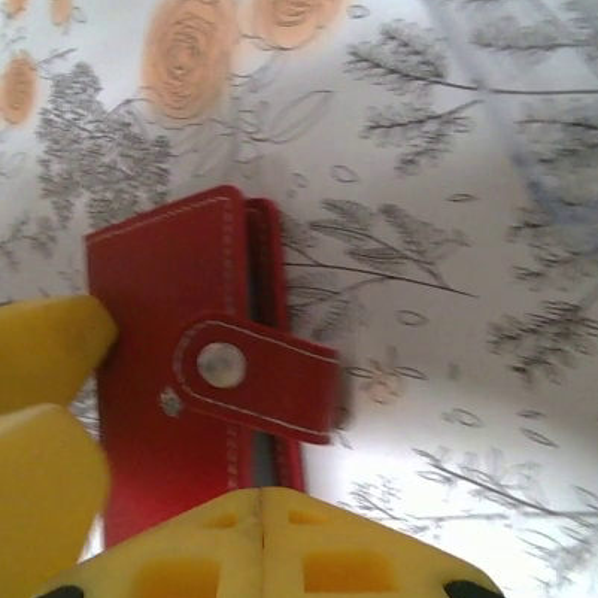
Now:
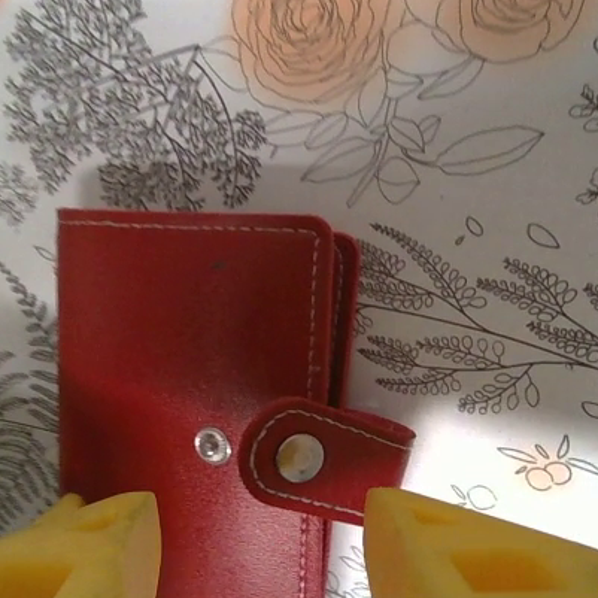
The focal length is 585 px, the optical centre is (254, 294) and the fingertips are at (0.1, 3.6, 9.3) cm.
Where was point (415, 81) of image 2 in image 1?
[248, 80]
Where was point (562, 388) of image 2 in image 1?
[381, 303]
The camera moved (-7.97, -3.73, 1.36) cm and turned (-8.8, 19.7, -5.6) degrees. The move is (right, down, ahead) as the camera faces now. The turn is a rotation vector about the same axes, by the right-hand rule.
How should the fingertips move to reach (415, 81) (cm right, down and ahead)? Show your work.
Match in image 1: (248, 80)
Lens distortion: small
Without the rotation = (248, 80) rotated by (8.8, -19.7, 5.6) degrees = (59, -57)
Disparity in x = 59 - 415 = -356 px
Pixels from centre = 59 - 254 = -195 px
Depth = (focal length * move right - pixels from centre * move ahead) / disparity = (585 * (-7.97) - (-195) * 1.36) / (-356) = (-4662.45 - (-265.2)) / (-356) = -4397.25 / (-356) = 12.4 cm
Right of the camera = (x - centre x) * depth / focal length = (415 - 254) * 12.4 / 585 = 3.4 cm
Down from the camera = (y - centre y) * depth / focal length = (81 - 294) * 12.4 / 585 = -4.5 cm
From the fingertips = (right, down, depth) - fingertips = (3.4, -4.5, 12.4) - (0.1, 3.6, 9.3) = (3.3, -8.1, 3.1) cm
Between the fingers? no
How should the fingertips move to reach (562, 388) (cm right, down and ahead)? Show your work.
Match in image 1: (381, 303)
Lens distortion: small
Without the rotation = (381, 303) rotated by (8.8, -19.7, 5.6) degrees = (181, 215)
Disparity in x = 181 - 562 = -381 px
Pixels from centre = 181 - 254 = -73 px
Depth = (focal length * move right - pixels from centre * move ahead) / disparity = (585 * (-7.97) - (-73) * 1.36) / (-381) = (-4662.45 - (-99.28)) / (-381) = -4563.17 / (-381) = 12.0 cm
Right of the camera = (x - centre x) * depth / focal length = (562 - 254) * 12.0 / 585 = 6.3 cm
Down from the camera = (y - centre y) * depth / focal length = (388 - 294) * 12.0 / 585 = 1.9 cm
From the fingertips = (right, down, depth) - fingertips = (6.3, 1.9, 12.0) - (0.1, 3.6, 9.3) = (6.2, -1.7, 2.7) cm
Between the fingers? no
